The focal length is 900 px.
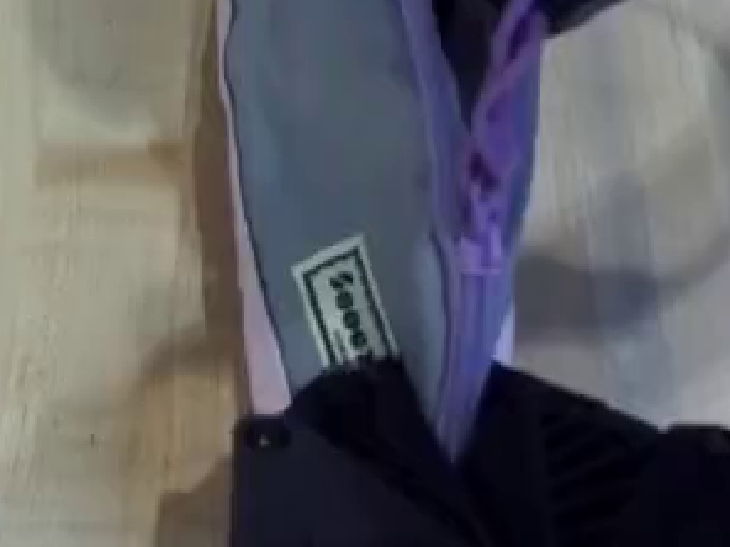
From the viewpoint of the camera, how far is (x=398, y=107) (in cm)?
21.2

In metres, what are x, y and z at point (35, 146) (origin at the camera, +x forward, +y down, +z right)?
(0.276, -0.041, -0.105)

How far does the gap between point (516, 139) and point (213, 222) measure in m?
0.13

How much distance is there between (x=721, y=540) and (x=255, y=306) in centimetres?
12.8

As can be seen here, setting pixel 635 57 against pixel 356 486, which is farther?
pixel 635 57

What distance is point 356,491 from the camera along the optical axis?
0.15 meters

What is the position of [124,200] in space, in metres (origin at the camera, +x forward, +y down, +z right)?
(0.277, -0.023, -0.076)

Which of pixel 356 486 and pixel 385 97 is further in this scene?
pixel 385 97

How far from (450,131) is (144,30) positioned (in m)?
0.16

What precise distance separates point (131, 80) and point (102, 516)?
0.14 metres

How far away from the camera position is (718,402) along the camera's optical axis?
0.998 feet

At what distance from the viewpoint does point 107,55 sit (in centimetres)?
29.7

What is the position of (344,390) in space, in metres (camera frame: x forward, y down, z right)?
(0.177, 0.023, -0.004)

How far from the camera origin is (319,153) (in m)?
0.23

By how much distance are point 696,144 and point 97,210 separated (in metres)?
0.21

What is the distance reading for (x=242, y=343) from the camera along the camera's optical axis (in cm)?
26.7

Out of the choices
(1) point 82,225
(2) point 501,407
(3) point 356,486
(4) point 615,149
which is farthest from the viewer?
(4) point 615,149

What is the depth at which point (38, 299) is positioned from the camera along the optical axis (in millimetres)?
256

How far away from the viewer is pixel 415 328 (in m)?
0.19

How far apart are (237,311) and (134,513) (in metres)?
0.07

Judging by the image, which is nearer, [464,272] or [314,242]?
[464,272]

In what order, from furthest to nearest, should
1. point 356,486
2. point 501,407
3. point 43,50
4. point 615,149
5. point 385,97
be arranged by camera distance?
1. point 615,149
2. point 43,50
3. point 385,97
4. point 501,407
5. point 356,486

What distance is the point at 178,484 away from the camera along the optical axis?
245 millimetres
